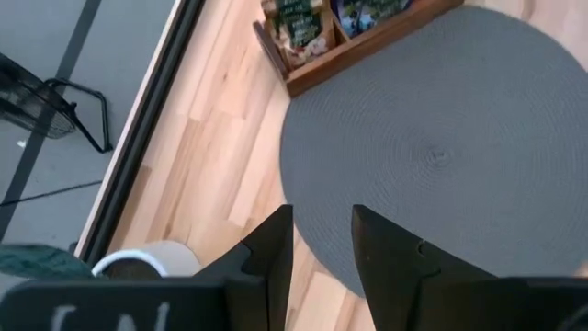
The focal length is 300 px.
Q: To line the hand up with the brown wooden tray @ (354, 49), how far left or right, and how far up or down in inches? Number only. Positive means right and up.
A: (2.1, 2.6)
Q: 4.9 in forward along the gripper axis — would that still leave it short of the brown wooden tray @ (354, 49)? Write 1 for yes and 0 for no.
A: 1
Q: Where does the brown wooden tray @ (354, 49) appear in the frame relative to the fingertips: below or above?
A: above
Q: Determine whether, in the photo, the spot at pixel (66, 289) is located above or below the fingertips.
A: below
